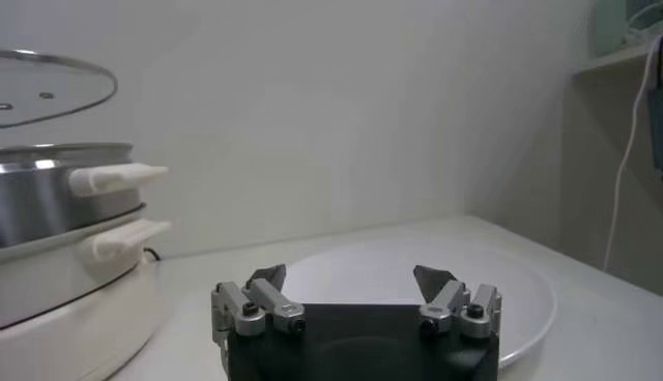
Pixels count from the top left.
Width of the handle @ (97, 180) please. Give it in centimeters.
2.4 centimeters
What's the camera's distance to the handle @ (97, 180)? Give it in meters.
0.288 meters
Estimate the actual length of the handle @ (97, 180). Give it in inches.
3.4 inches
